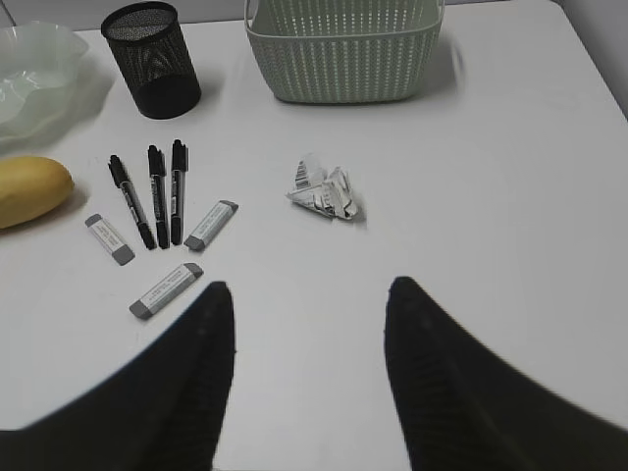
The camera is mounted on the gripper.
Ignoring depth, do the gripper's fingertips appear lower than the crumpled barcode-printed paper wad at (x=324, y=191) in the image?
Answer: Yes.
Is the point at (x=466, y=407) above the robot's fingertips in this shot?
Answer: No.
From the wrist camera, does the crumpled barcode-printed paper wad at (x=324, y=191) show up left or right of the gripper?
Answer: Right.
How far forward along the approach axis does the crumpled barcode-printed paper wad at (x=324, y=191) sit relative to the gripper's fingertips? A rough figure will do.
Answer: Approx. 12 in.
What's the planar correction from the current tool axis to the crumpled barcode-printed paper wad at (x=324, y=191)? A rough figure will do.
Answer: 1 in right, 4 in down.
